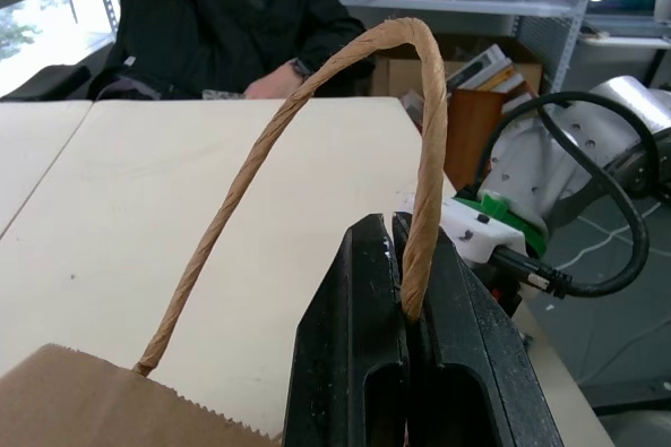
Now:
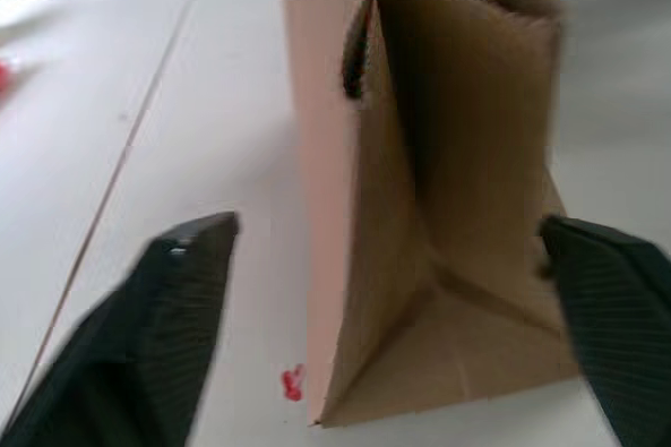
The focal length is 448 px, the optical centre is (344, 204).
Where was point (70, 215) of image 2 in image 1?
out of view
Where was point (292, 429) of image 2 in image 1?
out of view
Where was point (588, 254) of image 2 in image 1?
on the gripper
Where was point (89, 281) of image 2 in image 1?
out of view
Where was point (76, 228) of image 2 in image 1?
out of view
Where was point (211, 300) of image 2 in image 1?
on the gripper
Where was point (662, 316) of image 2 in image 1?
on the gripper
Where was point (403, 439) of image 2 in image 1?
out of view
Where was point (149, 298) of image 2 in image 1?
on the gripper
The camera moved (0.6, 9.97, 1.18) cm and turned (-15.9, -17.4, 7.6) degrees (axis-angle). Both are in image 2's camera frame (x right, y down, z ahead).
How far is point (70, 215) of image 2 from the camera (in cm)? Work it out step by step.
Match in image 1: out of view, so can't triangulate
Estimated depth ≈ 27.5 cm
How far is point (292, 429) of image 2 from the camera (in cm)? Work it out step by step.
Match in image 1: out of view, so can't triangulate
Estimated depth ≈ 15.6 cm
